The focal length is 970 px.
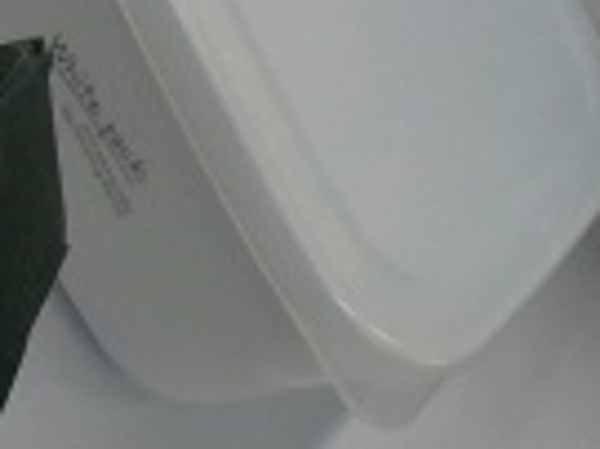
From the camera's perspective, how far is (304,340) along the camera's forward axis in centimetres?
14.0

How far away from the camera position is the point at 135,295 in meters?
0.162

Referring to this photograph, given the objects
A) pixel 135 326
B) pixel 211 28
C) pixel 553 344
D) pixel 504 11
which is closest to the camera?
pixel 211 28

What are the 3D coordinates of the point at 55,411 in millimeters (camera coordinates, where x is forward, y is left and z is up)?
(169, 42, -32)

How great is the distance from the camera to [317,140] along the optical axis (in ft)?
0.458

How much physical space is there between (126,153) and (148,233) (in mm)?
14

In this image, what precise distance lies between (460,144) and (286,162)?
0.045 m

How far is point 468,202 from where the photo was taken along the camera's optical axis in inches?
6.39

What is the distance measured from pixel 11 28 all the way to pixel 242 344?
6.2 cm

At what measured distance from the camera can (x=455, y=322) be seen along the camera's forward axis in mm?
148

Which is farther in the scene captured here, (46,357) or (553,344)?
(553,344)

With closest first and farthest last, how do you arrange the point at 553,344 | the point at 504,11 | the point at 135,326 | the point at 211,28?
the point at 211,28
the point at 135,326
the point at 504,11
the point at 553,344

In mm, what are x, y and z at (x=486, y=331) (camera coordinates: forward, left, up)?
(153, -29, -16)

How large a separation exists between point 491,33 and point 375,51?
0.133 feet

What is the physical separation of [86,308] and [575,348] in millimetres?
180

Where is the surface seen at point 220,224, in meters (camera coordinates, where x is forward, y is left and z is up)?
(0.141, 0.012, 0.000)

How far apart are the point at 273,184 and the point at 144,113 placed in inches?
0.91

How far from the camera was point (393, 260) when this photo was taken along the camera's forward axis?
0.470 ft

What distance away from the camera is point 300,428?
20.9cm

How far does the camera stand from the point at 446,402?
0.249m

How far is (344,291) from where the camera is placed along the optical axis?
13.5cm

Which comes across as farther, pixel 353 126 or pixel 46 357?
pixel 46 357
